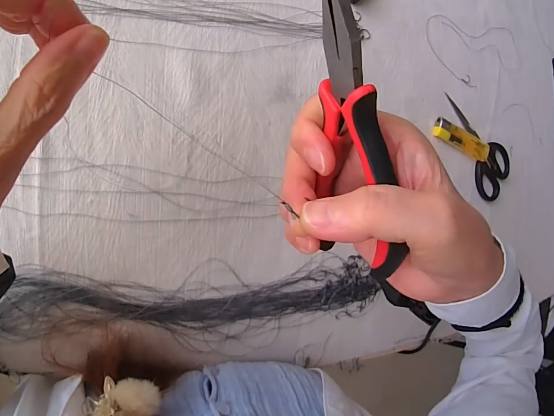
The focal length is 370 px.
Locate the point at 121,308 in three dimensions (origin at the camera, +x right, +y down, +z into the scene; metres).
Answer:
(-0.117, 0.080, 0.256)

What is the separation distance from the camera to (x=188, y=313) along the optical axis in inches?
10.84

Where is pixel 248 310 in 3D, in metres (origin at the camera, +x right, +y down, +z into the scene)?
(-0.022, 0.085, 0.294)

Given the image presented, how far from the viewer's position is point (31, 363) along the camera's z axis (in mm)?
240

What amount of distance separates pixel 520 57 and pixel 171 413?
55.5cm

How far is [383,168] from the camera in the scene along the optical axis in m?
0.136

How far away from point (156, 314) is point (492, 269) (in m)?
0.233

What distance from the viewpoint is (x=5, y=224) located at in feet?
0.709

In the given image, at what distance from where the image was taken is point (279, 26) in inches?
10.50

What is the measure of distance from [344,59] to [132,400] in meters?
0.200

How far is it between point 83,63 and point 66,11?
0.017 metres

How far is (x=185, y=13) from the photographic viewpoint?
0.239 metres

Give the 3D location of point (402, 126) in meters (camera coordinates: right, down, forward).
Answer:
(0.055, -0.033, 0.147)

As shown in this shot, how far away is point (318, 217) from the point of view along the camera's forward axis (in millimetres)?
134

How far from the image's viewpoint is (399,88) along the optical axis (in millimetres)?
316

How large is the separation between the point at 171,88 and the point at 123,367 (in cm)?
22.7

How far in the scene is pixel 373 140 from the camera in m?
0.132
